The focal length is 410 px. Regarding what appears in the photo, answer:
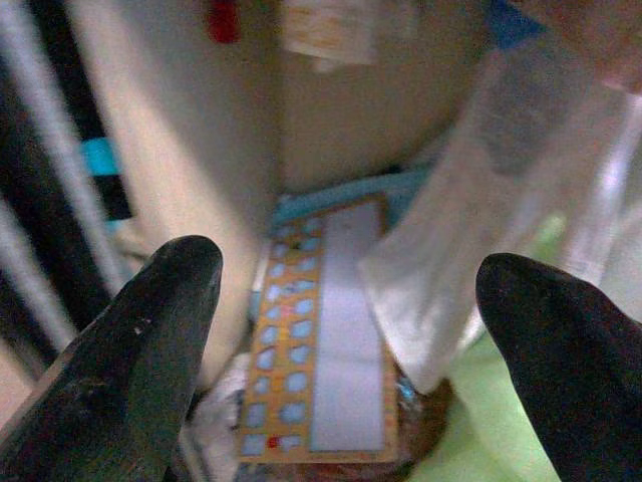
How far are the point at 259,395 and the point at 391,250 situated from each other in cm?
25.7

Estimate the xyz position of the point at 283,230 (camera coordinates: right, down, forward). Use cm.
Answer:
(-6.8, -1.9, 67.1)

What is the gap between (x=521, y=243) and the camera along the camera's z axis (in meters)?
0.360

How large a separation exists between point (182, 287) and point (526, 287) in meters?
0.067

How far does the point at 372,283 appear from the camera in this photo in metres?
0.546

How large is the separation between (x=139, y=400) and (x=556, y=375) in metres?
0.070

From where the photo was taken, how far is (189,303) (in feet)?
0.256

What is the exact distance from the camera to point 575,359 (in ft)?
0.219

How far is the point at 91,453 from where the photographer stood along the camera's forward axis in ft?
0.177

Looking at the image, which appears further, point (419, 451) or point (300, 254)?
point (300, 254)

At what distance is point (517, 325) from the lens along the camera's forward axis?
8.5 centimetres

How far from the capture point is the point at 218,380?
55.9 cm

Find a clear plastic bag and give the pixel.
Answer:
(501, 230)

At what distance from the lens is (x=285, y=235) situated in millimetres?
663

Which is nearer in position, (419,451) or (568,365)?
(568,365)

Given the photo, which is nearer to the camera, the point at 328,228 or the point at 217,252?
the point at 217,252

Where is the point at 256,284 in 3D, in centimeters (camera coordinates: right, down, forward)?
(-10.6, 6.5, 62.8)

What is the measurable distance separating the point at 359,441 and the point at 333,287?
0.202 metres
